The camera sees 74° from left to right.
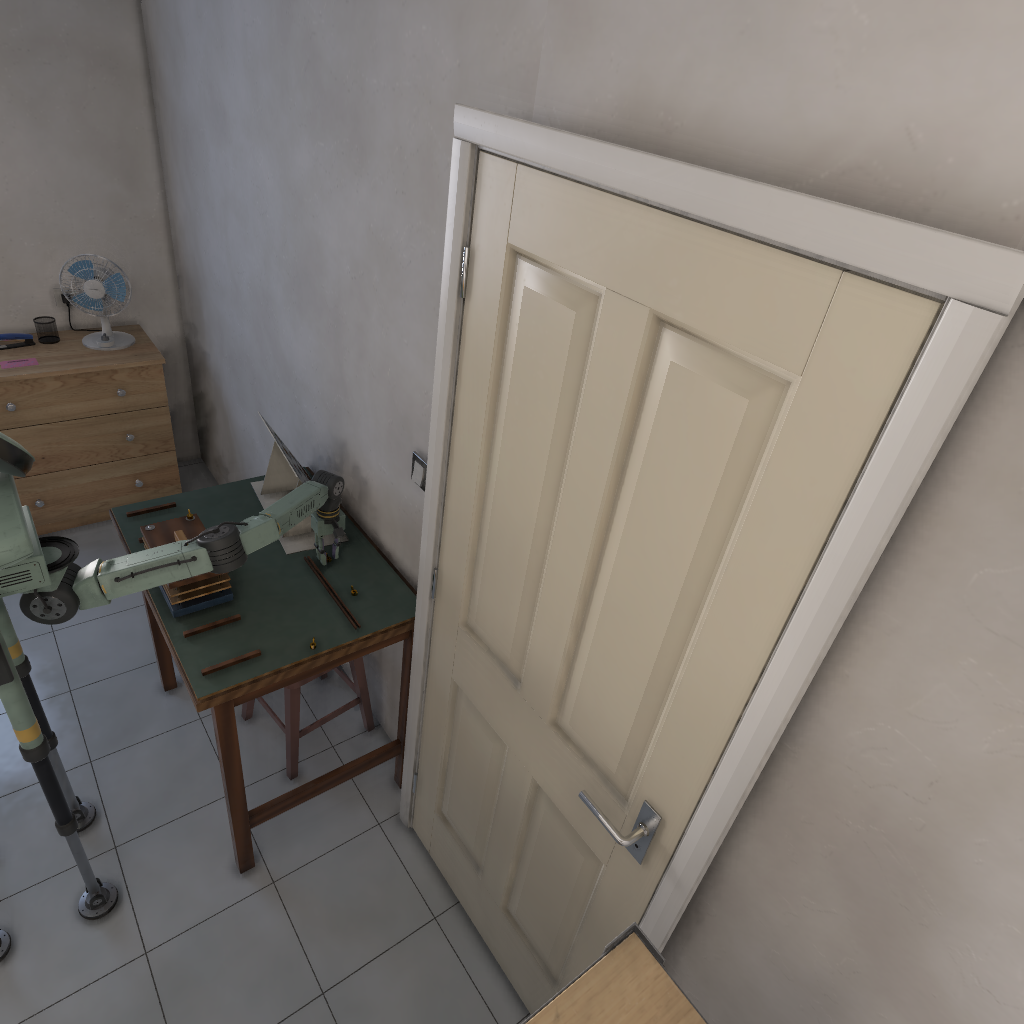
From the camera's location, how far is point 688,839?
3.672 feet

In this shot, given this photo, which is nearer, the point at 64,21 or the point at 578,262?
the point at 578,262

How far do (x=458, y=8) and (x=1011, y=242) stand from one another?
1046 millimetres

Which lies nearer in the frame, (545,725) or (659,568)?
(659,568)

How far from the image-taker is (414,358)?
1.684 meters

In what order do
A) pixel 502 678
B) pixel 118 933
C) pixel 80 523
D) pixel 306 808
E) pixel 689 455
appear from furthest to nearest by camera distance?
pixel 80 523
pixel 306 808
pixel 118 933
pixel 502 678
pixel 689 455

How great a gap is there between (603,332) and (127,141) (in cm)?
292.8

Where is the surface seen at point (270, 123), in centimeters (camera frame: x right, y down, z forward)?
(-71.4, -114.9, 201.9)

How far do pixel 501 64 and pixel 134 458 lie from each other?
271.6 cm

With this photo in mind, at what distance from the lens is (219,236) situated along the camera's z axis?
2.650 meters

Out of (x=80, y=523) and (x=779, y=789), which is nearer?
(x=779, y=789)

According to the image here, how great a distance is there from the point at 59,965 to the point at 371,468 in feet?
5.076

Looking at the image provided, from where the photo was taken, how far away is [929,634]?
844 mm

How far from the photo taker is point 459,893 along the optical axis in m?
2.039

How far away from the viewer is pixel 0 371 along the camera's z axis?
8.984 ft

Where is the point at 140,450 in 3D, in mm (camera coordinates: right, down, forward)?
(-1740, -288, 3198)

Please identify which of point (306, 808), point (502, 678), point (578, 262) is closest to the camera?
point (578, 262)

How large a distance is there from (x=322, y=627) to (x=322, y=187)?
1188 mm

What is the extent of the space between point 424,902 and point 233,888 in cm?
56.1

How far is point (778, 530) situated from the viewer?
0.856 meters

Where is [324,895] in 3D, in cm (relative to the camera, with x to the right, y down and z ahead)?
(-55.6, 113.7, 202.5)

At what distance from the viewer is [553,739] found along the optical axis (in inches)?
55.22

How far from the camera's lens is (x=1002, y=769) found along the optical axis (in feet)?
2.670
